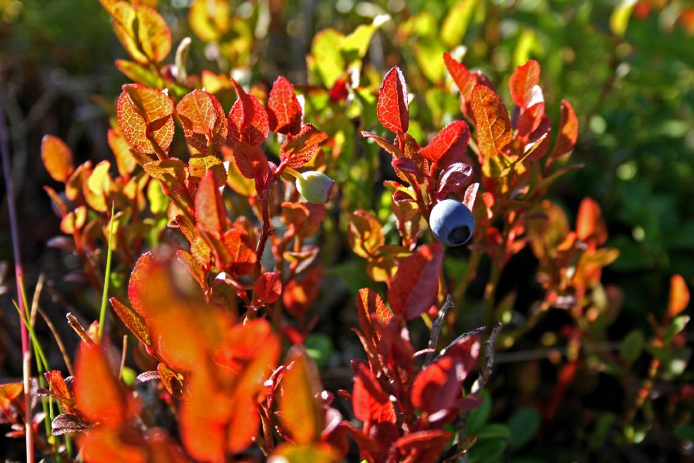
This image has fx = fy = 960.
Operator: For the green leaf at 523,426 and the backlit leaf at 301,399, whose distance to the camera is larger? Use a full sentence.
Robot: When the green leaf at 523,426 and the backlit leaf at 301,399 are compared by camera distance, the farther is the green leaf.
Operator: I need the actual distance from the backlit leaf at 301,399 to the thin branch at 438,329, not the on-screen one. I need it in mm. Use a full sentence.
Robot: The backlit leaf at 301,399 and the thin branch at 438,329 sit about 49 mm from each other.
